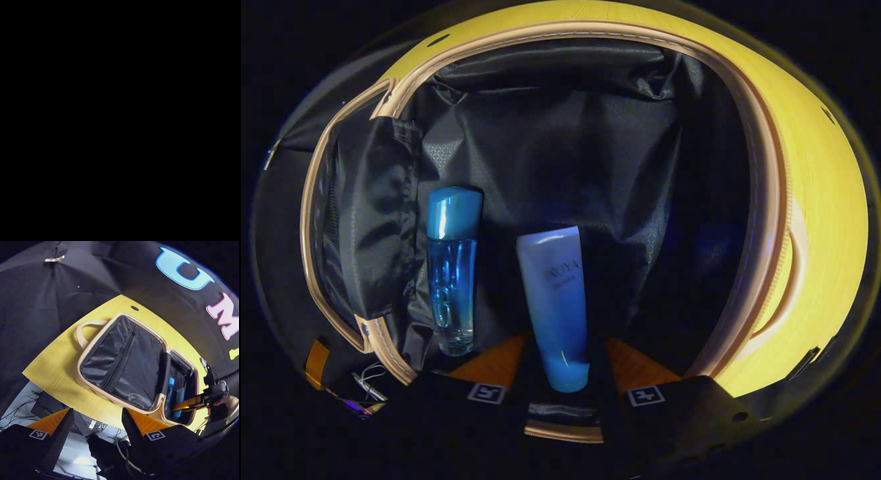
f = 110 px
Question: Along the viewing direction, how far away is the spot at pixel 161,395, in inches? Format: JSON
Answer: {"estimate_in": 9.1}

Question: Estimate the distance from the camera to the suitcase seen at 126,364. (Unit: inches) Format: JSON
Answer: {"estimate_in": 9.9}

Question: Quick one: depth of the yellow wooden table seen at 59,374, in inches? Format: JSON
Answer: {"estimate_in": 8.2}

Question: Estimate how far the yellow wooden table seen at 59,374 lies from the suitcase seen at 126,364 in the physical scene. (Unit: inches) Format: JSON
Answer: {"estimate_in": 6.2}

